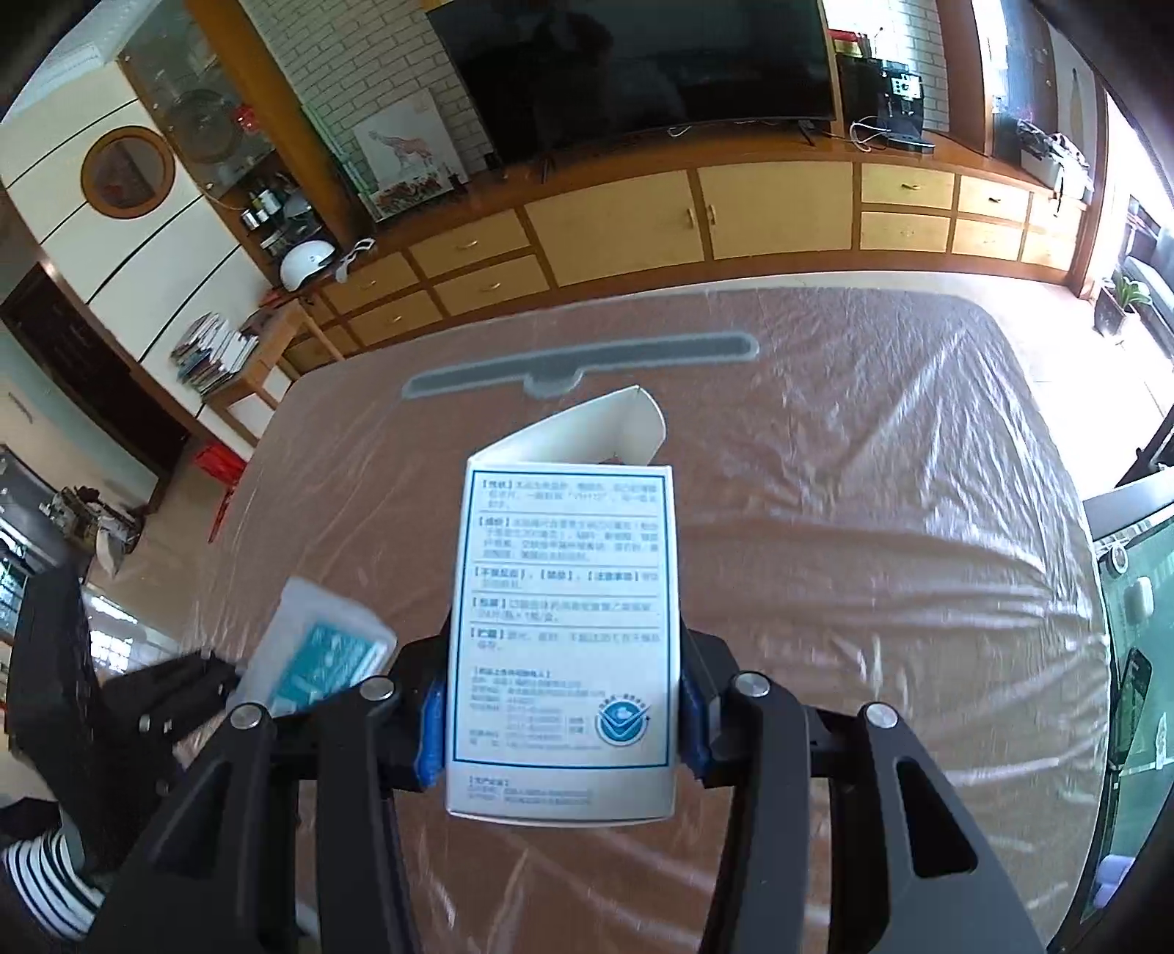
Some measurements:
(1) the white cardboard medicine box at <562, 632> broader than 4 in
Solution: no
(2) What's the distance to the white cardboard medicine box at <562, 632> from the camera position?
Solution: Its depth is about 89 mm.
